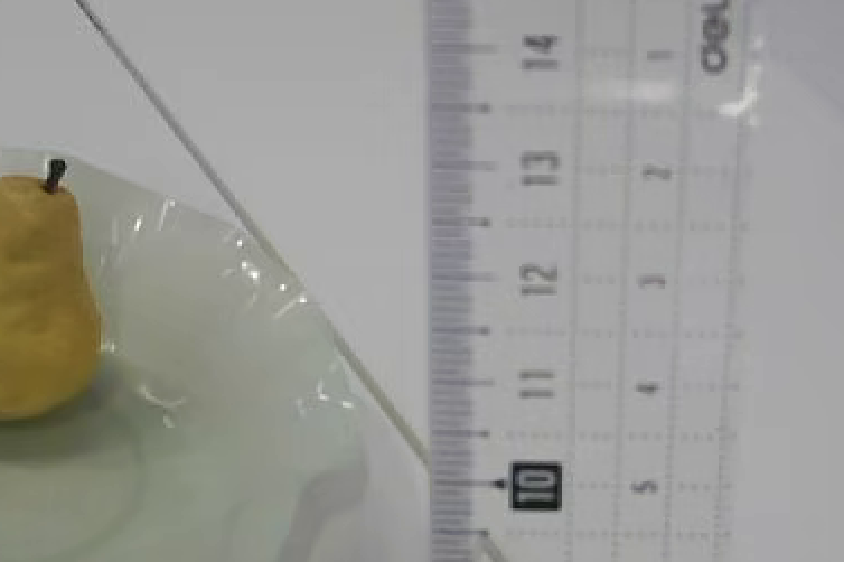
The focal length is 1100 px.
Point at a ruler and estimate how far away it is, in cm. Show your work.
Position in the image: (587, 50)
Edges: (433, 463), (728, 463)
Apparent size = 728 - 433 = 295 px
Real size: about 2.8 cm
Depth = focal length * real size / apparent size = 1100 * 2.8 / 295 = 10.4 cm
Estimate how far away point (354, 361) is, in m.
0.50
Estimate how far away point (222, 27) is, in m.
0.67
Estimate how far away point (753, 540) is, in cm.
51.3
